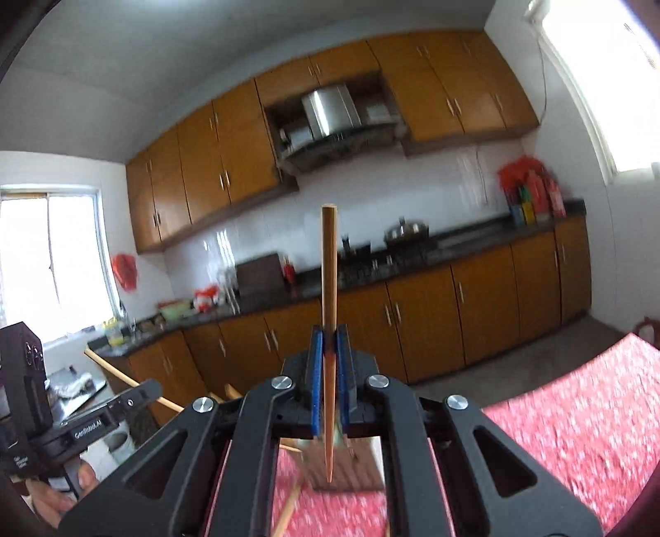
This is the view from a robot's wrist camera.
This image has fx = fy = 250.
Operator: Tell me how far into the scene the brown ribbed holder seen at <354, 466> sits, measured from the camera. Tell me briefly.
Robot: Close to 0.26m.
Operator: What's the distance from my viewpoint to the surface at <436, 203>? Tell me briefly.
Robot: Around 1.78m.
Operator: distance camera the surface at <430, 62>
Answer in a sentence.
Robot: The surface at <430, 62> sits about 1.28m away.
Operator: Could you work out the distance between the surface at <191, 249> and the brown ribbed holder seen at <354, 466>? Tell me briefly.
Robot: About 2.44m, straight-line.
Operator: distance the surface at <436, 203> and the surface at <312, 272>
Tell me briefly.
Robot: Close to 1.10m.
